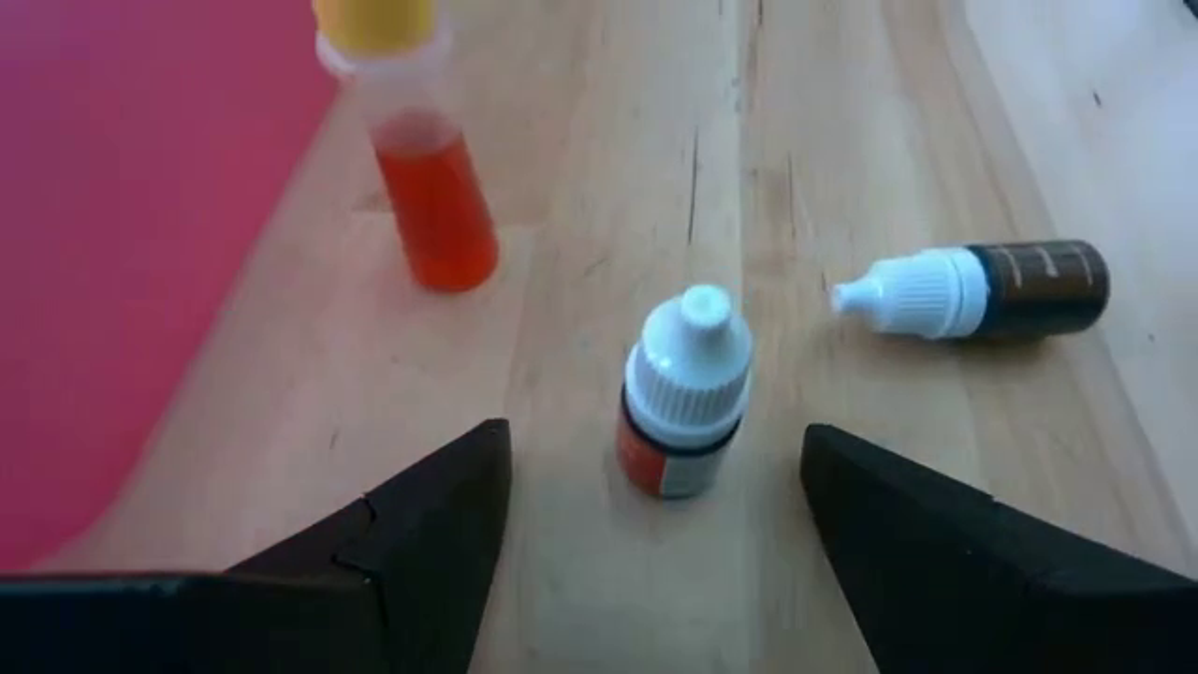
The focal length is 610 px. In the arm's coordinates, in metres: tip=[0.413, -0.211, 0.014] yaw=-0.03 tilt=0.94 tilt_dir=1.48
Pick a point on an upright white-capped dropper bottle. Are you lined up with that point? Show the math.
Upright white-capped dropper bottle: pixel (684, 397)
Spot straight below the gripper: (660, 448)
Offset right in the image ~ -0.003 m
Offset up in the image ~ -0.007 m (as if seen from straight overhead; perspective puts the point's pixel above the landing spot)
Image right, in the arm's axes = (cos(yaw), sin(yaw)) = (cos(-0.03), sin(-0.03)) = (1.000, -0.030)
Image up, in the arm's axes = (-sin(yaw), cos(yaw)) = (0.030, 1.000)
Move = offset right * image right + offset up * image up = -0.003 * (1.000, -0.030) + (-0.007) * (0.030, 1.000) = (-0.003, -0.007) m
Goal = tip + move = (0.413, -0.211) + (-0.003, -0.007) = (0.410, -0.218) m
Length of the move = sqrt((-0.003)**2 + (-0.007)**2) = 0.008 m
Lined up (within 0.02 m)? 0.008 < 0.02, so yes
